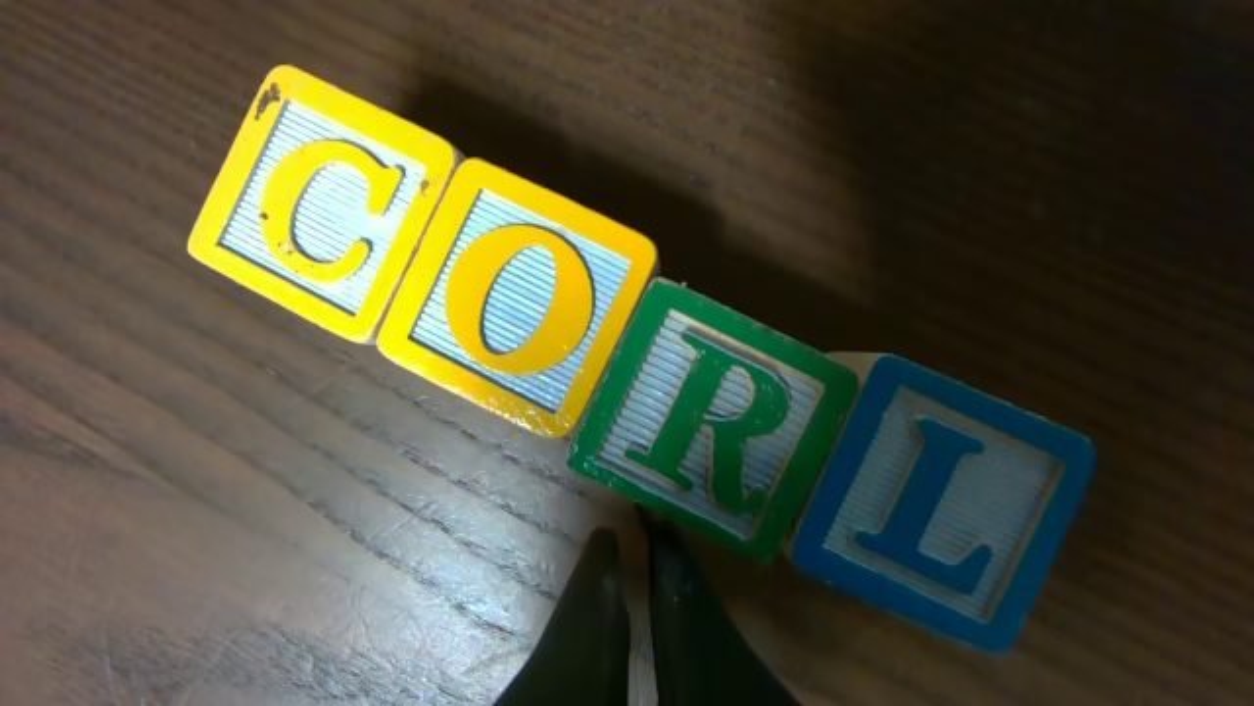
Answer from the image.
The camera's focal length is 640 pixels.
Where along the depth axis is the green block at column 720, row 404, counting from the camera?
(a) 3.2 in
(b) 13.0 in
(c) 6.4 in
(a)

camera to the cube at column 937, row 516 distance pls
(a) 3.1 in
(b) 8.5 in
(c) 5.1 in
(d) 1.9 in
(a)

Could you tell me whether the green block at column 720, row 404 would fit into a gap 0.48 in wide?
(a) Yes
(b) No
(b)

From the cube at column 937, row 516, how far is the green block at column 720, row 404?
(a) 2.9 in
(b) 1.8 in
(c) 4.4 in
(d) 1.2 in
(d)

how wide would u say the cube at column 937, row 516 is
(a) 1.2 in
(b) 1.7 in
(a)

